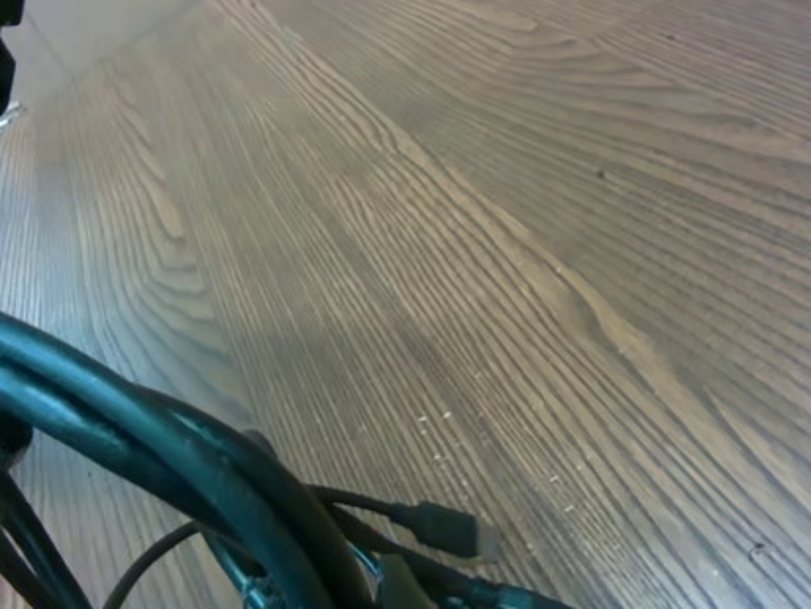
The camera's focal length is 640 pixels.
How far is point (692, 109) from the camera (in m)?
0.329
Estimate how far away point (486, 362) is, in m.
0.280
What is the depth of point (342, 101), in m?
0.476
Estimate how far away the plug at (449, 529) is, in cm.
24.3
